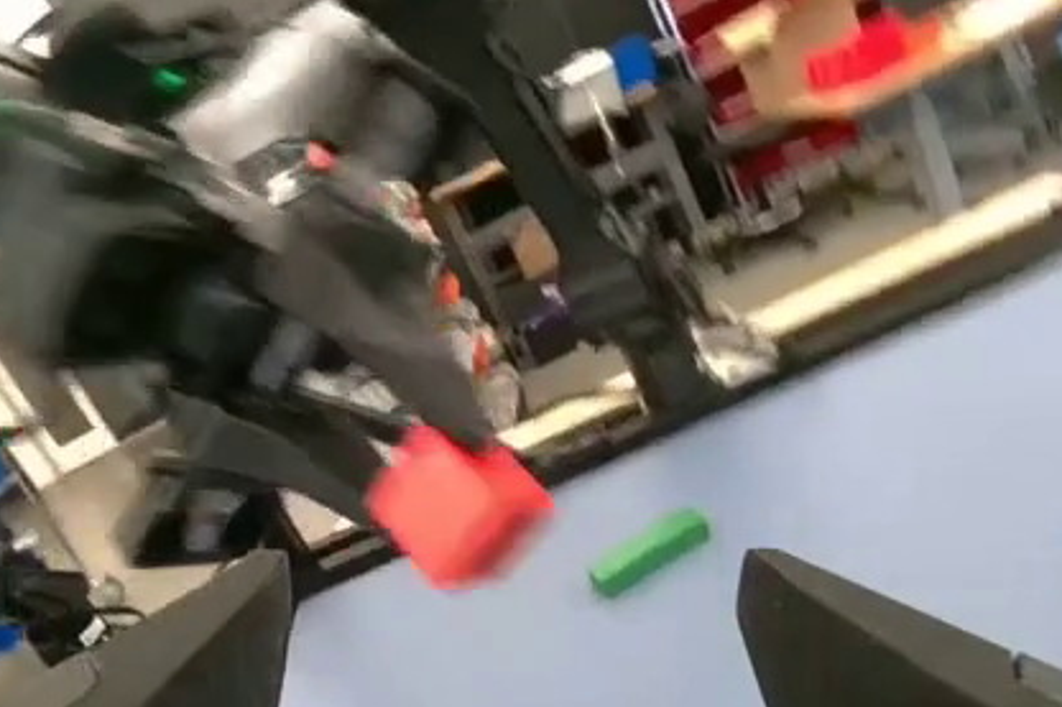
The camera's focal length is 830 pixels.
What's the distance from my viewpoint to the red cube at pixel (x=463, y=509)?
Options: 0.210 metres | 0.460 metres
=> 0.210 metres
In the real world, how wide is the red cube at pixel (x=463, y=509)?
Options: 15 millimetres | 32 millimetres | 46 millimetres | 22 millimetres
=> 46 millimetres
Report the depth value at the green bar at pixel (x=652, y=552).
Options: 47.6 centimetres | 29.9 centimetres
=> 47.6 centimetres
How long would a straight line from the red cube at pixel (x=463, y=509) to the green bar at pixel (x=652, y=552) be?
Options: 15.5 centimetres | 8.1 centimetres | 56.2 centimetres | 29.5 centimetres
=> 29.5 centimetres
